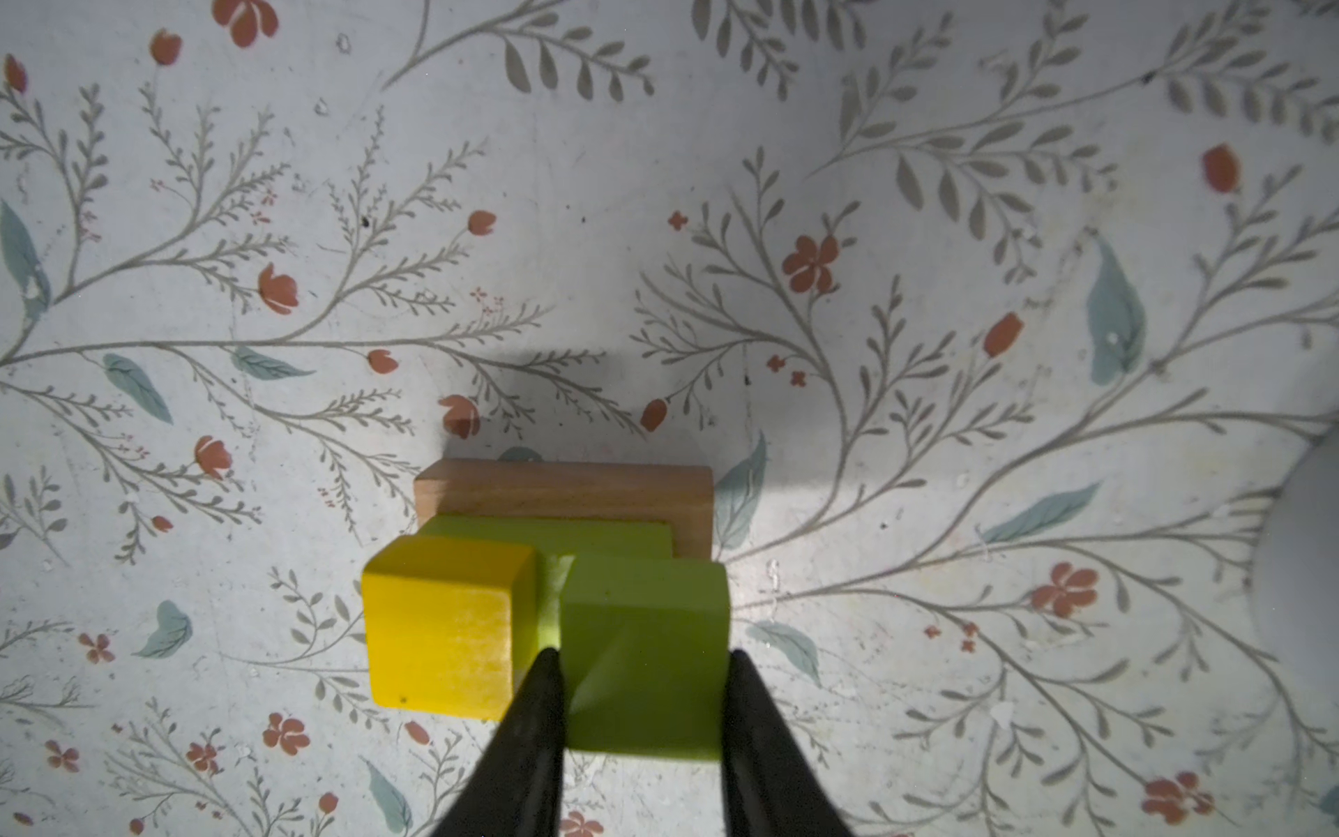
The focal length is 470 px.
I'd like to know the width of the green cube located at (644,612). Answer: Somewhere near 2.9 centimeters.
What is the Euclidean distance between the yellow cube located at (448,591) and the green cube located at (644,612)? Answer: Straight line: 3.7 centimeters.
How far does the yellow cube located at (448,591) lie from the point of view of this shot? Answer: It's about 8.8 centimeters away.
